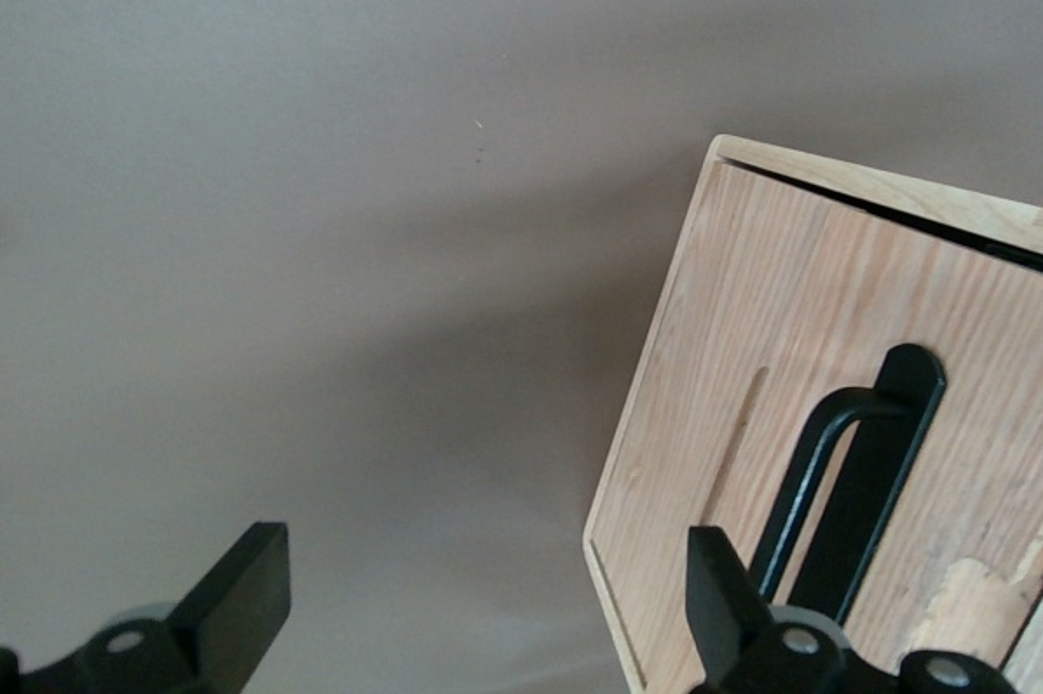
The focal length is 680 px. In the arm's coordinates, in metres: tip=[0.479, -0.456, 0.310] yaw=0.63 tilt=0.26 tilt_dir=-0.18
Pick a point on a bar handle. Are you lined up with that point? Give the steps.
Bar handle: pixel (852, 475)
Going straight down, the gripper lands at: (428, 208)
Error right in the picture ~ 0.149 m
Error up in the picture ~ -0.055 m
Picture right, in the arm's axes = (cos(yaw), sin(yaw)) = (cos(0.63), sin(0.63)) = (0.808, 0.589)
Picture up, in the arm's axes = (-sin(yaw), cos(yaw)) = (-0.589, 0.808)
Move = error right * picture right + error up * picture up = 0.149 * (0.808, 0.589) + (-0.055) * (-0.589, 0.808) = (0.153, 0.043) m
Target = tip + move = (0.479, -0.456) + (0.153, 0.043) = (0.632, -0.413) m
Distance to move = sqrt(0.153**2 + 0.043**2) = 0.159 m
Lined up (within 0.02 m)? 0.159 >= 0.02, so no
